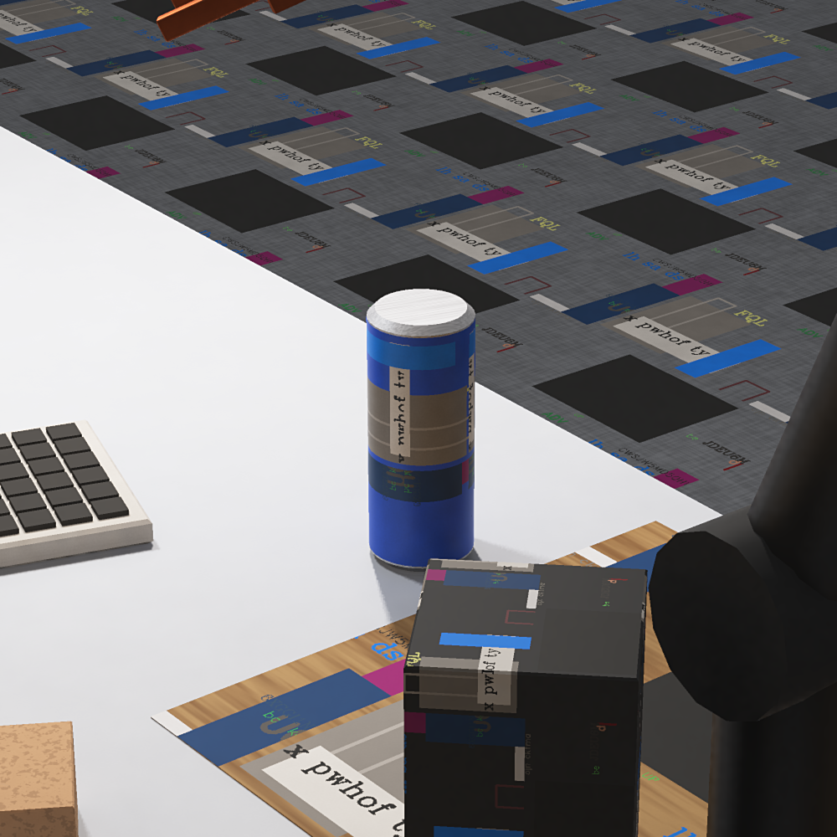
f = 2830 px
Q: Distance from camera: which is greater, the can at <420, 428> or the spot at <718, 626>? Answer in JSON.
A: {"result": "can at <420, 428>"}
Q: Next: the spot at <634, 829> or the spot at <109, 791>, which is closer to the camera? Answer in JSON.
A: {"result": "spot at <634, 829>"}
Q: Depth of the spot at <426, 464> from the viewer? [m] Answer in JSON.
A: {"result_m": 1.39}
Q: Along the viewing direction, how far away is the spot at <570, 264>? [m] Answer in JSON.
A: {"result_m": 3.60}
